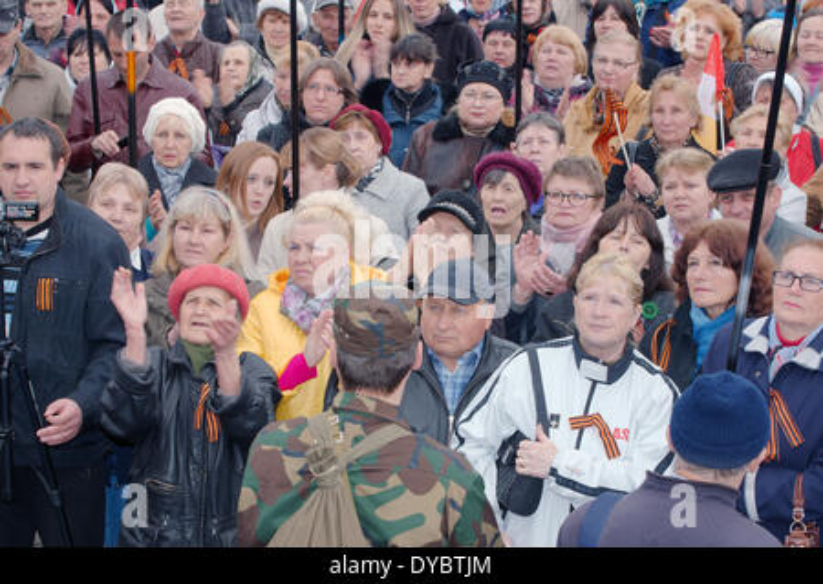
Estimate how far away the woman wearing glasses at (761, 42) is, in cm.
1509.4
